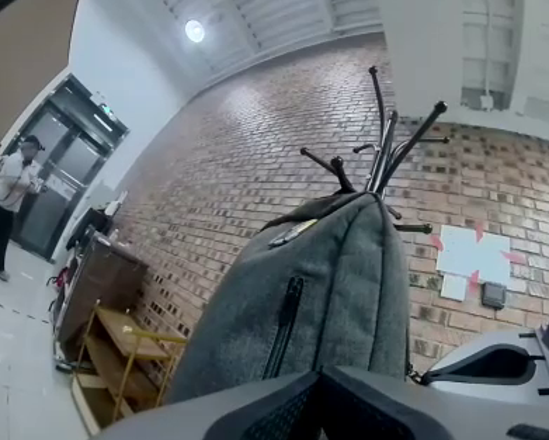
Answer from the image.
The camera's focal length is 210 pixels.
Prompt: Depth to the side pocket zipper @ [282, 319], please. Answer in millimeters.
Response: That's 170 mm.

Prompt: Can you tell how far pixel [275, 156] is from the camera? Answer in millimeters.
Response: 1527 mm.

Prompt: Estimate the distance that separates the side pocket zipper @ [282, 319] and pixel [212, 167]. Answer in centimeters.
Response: It's about 191.4 cm.

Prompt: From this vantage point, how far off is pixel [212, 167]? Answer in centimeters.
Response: Around 191.8 cm.

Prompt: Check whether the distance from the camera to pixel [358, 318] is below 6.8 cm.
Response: no

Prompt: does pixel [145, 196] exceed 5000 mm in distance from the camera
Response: no

